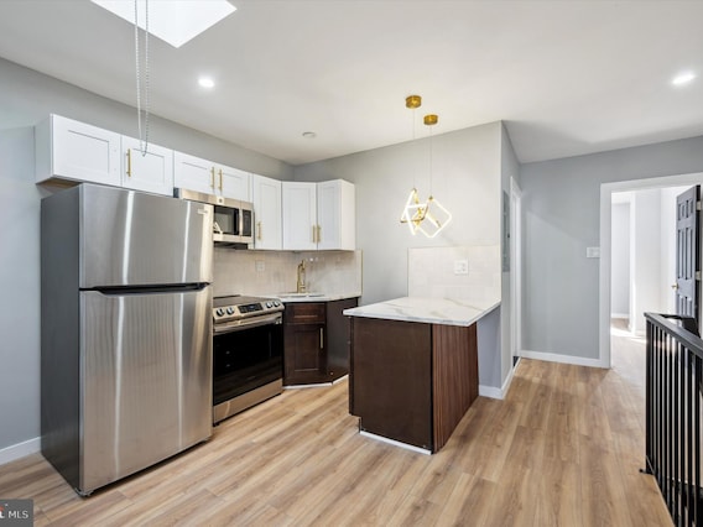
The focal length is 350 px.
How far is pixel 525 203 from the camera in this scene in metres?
4.52

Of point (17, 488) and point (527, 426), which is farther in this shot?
point (527, 426)

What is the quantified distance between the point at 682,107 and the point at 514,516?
3.43 metres

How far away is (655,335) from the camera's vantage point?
2.01 metres

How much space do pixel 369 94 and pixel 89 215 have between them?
6.57 ft

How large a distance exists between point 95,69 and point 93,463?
2.39 metres

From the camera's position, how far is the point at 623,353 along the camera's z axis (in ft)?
15.5

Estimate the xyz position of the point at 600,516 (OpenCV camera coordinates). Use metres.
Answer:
(1.19, 1.21, 1.69)

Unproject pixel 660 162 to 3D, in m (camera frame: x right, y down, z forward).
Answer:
(3.34, -1.09, 3.83)

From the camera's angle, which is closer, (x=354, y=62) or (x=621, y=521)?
(x=621, y=521)

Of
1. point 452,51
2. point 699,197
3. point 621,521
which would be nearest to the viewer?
point 621,521

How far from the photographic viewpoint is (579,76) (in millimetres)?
2407

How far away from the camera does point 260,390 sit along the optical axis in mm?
2974

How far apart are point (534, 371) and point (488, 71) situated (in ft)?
10.4

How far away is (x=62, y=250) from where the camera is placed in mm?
1960

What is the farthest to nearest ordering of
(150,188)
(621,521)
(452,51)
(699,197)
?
(699,197)
(150,188)
(452,51)
(621,521)

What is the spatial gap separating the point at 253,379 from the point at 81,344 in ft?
4.52

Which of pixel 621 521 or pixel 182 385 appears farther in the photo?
pixel 182 385

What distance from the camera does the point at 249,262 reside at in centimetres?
372

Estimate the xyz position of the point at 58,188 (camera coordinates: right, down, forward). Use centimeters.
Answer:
(-199, -51, 231)

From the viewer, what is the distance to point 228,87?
2.49m

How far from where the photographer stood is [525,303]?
14.8 ft

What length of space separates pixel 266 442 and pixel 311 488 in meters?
0.60
